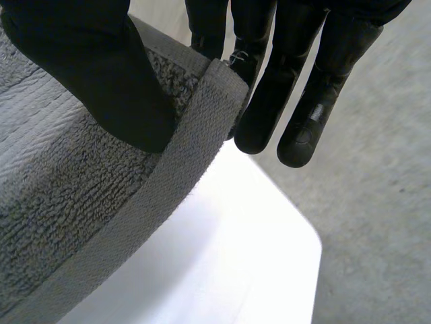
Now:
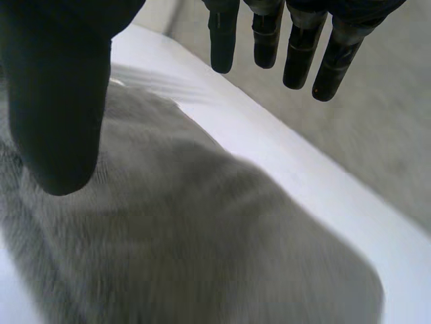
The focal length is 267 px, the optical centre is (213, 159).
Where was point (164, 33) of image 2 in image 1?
out of view
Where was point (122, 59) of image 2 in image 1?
out of view
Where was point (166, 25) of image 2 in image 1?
out of view
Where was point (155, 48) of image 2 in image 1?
out of view
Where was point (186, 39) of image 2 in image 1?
out of view
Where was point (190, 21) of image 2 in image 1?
out of view
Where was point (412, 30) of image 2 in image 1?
out of view
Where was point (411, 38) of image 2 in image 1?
out of view
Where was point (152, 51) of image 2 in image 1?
out of view
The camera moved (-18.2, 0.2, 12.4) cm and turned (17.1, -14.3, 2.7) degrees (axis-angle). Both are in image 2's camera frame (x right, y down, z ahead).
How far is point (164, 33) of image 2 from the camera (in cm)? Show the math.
Same point in image 1: out of view, so can't triangulate
Depth ≈ 87.8 cm
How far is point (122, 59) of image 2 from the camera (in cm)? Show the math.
Same point in image 1: out of view, so can't triangulate
Depth ≈ 55.2 cm
